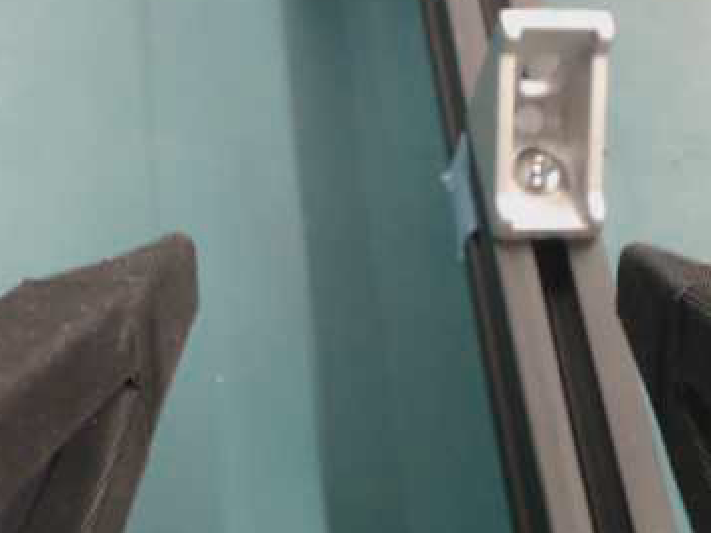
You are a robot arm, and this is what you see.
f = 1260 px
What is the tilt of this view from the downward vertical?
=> 34 degrees
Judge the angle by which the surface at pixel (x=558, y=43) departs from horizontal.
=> 80 degrees
